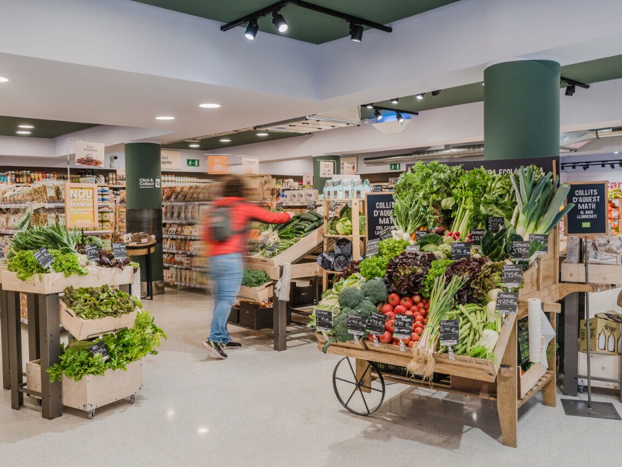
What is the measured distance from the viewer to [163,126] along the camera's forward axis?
27.8ft

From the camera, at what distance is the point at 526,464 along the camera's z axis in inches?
121

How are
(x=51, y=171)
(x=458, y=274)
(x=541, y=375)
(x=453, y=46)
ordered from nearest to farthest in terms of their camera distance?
(x=458, y=274), (x=541, y=375), (x=453, y=46), (x=51, y=171)

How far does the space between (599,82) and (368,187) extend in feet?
14.7

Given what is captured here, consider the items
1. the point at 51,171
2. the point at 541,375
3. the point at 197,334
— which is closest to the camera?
the point at 541,375

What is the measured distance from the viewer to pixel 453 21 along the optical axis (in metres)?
5.12

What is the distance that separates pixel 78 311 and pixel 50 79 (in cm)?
281

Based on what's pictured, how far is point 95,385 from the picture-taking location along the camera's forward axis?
3870 millimetres

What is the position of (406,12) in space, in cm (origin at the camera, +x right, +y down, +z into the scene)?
(100, -231, 537)

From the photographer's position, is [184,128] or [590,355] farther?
[184,128]

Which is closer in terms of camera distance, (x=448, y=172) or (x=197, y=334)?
(x=448, y=172)

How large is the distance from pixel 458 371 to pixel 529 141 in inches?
106

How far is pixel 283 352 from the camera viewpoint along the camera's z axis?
5631 millimetres

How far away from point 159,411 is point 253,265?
239cm

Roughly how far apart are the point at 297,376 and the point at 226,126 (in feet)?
16.6

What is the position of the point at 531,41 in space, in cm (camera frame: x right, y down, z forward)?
(198, -173, 461)

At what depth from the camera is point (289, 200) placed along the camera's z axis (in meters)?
10.5

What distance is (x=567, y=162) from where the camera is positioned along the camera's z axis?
1723 cm

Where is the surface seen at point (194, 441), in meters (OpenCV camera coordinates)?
(-0.79, 1.41, 3.48)

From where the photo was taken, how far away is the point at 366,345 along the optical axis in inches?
127

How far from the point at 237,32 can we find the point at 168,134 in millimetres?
3651

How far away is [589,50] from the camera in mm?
4667

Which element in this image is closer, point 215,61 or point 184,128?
point 215,61
